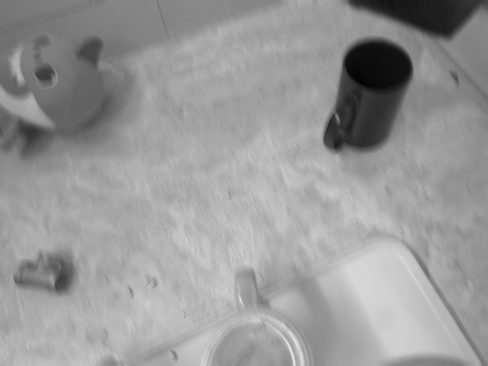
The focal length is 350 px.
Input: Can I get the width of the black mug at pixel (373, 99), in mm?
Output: 75
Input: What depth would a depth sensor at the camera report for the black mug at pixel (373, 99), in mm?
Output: 391
